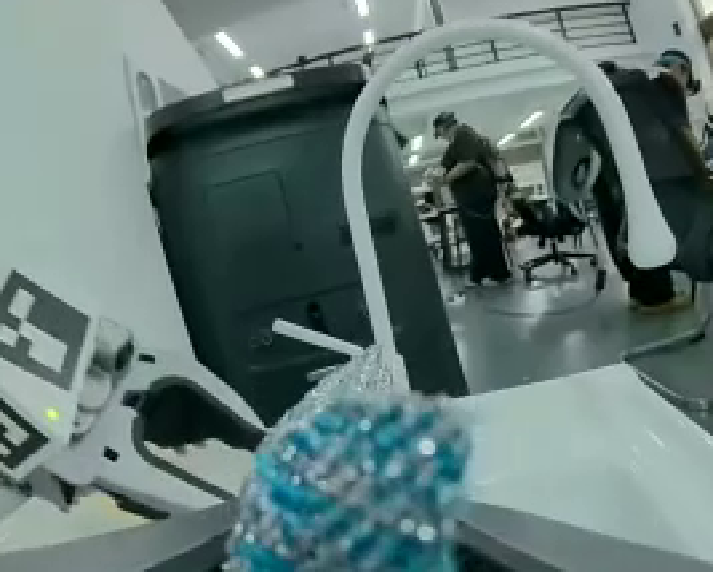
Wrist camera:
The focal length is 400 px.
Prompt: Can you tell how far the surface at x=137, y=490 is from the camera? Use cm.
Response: Estimated at 18.9 centimeters.

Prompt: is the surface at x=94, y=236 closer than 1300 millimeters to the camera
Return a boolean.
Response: true

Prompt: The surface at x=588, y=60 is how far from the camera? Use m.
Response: It's roughly 0.202 meters from the lens.

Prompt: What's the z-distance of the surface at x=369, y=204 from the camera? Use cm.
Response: Depth: 78.9 centimeters.

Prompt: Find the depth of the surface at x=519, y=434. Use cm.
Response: About 35.2 centimeters from the camera.

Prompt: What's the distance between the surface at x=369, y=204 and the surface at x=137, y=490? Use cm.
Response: Looks like 67.5 centimeters.

